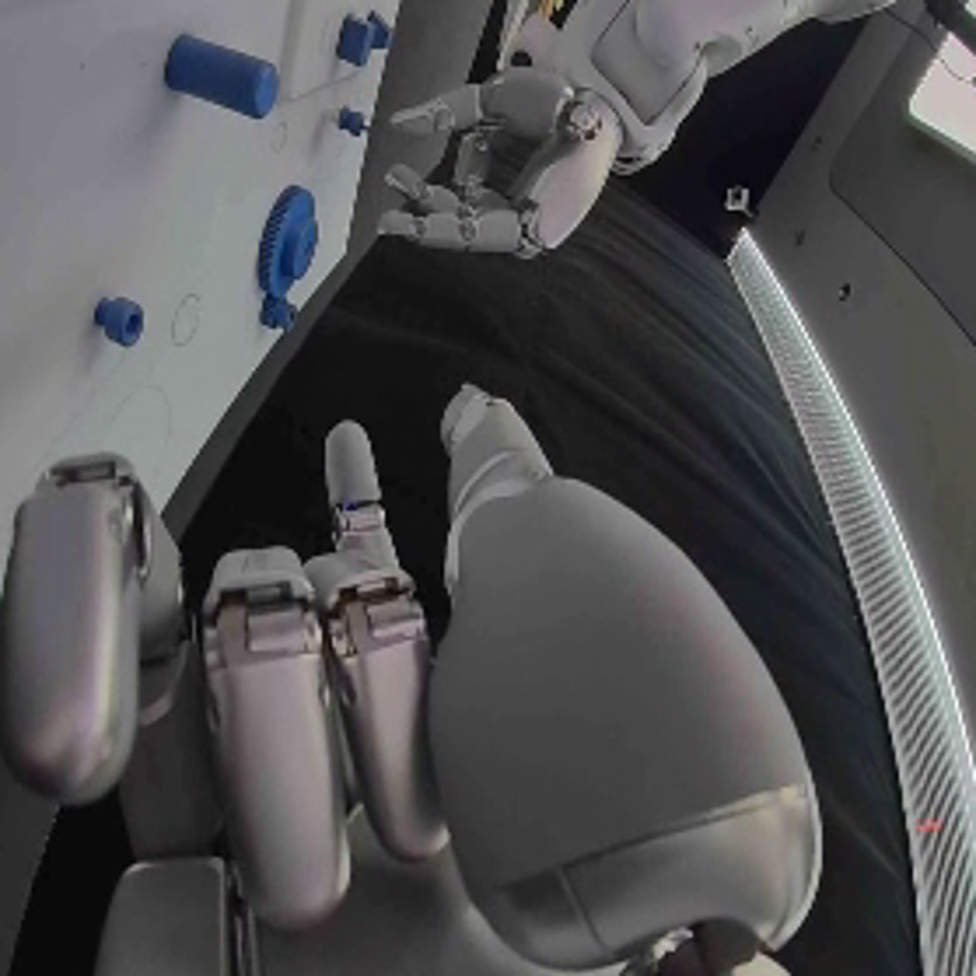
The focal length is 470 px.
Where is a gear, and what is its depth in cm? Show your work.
Location: (288, 243)
Opposite edges: (288, 190), (288, 323)
Apparent size = 323 - 190 = 133 px
True size: about 7.7 cm
Distance = focal length * true size / apparent size = 470 * 7.7 / 133 = 27.2 cm
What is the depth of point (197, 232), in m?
0.186
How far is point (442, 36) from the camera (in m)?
0.476
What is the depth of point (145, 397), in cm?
19.6
